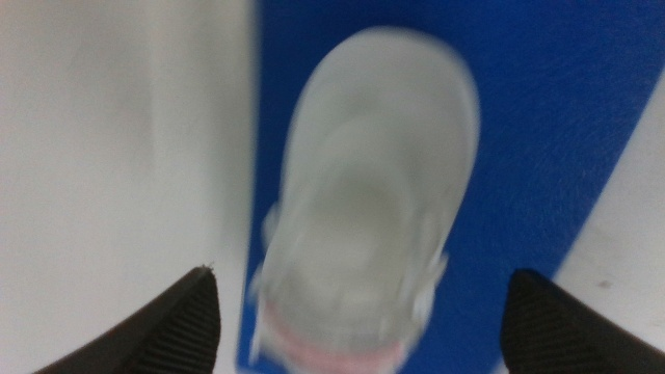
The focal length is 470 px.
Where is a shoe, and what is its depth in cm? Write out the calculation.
Position in the image: (363, 197)
Edges: (283, 185), (450, 227)
Apparent size = √((450 - 283)² + (227 - 185)²) = 172 px
Physical size ≈ 5.7 cm
Depth = focal length × physical size / apparent size = 470 × 5.7 / 172 = 15.6 cm
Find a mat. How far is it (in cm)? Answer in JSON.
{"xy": [540, 124], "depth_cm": 13.2}
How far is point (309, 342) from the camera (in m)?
0.18
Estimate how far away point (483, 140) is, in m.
0.14
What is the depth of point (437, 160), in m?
0.14
